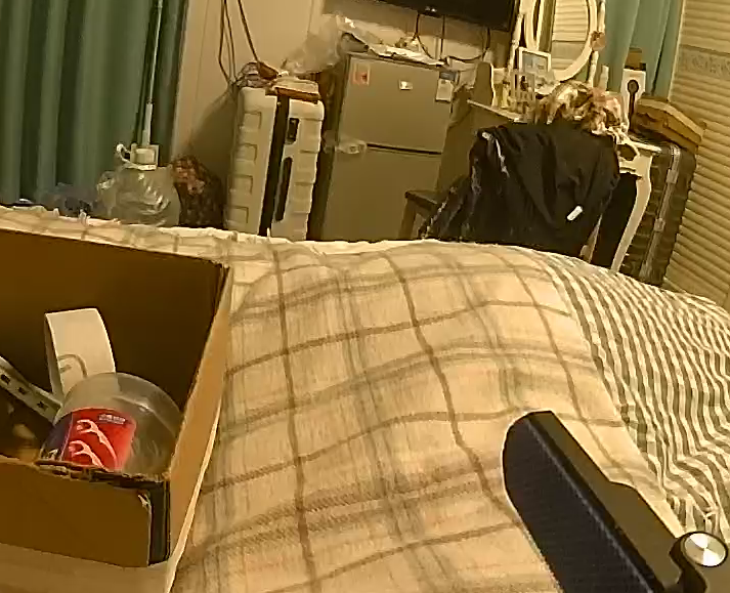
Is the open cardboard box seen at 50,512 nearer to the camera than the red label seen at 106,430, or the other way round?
The open cardboard box
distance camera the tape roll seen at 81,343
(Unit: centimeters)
30.1 centimeters
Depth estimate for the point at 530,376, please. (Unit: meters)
0.389 meters
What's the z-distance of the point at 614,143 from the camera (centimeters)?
147.0 centimeters
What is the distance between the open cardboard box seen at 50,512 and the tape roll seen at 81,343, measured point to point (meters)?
0.123 meters
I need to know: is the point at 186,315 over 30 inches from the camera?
No
